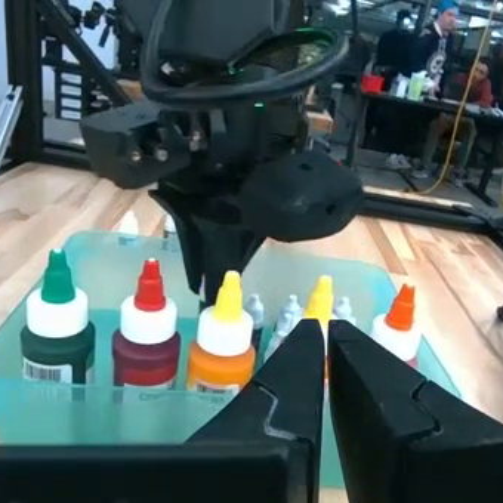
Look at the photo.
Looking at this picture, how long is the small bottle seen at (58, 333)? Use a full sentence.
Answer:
At its longest, the small bottle seen at (58, 333) measures roughly 0.061 metres.
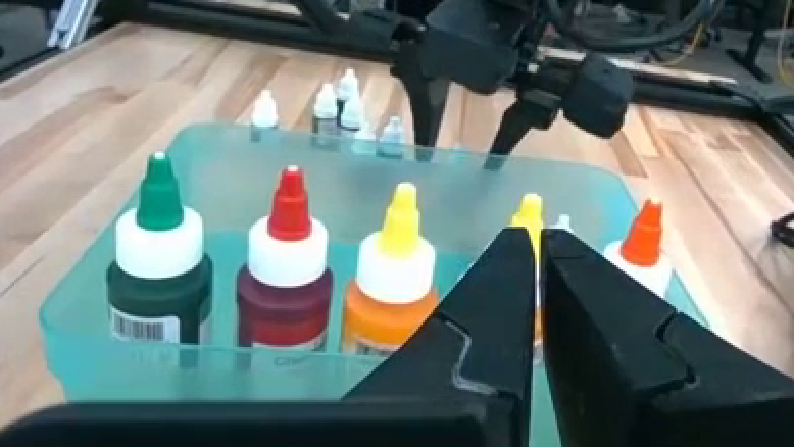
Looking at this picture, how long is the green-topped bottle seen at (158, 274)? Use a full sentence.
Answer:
At its longest, the green-topped bottle seen at (158, 274) measures roughly 0.065 metres.
